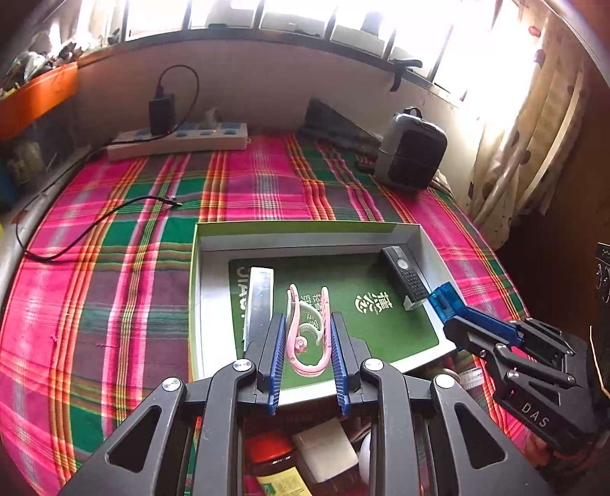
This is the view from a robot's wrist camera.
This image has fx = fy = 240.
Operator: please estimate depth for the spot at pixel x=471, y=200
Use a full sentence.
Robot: From the lens, the spot at pixel x=471, y=200 is about 483 millimeters away.
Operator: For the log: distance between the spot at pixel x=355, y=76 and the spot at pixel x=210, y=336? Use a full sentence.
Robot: From the spot at pixel x=355, y=76 to the spot at pixel x=210, y=336 it is 515 millimeters.
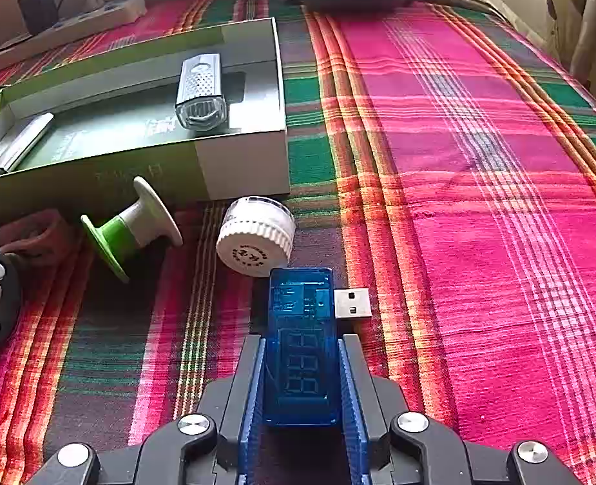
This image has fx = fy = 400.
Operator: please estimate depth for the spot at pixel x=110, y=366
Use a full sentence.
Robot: From the lens, the spot at pixel x=110, y=366 is about 131 millimeters away.
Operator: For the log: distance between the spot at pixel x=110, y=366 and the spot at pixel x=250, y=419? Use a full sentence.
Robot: From the spot at pixel x=110, y=366 to the spot at pixel x=250, y=419 it is 78 millimeters.
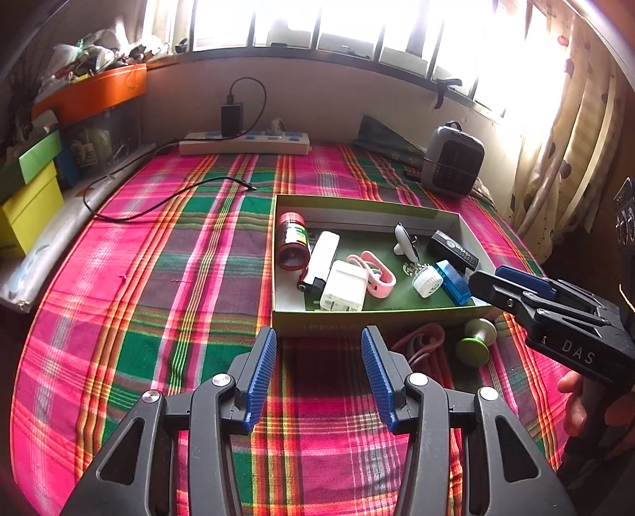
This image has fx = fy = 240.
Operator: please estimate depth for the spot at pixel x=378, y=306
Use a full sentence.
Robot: From the lens, the spot at pixel x=378, y=306 is about 210 millimeters away.
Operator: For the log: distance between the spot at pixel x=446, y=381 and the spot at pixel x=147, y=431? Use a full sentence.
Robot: From the spot at pixel x=446, y=381 to the spot at pixel x=147, y=431 it is 205 millimeters.
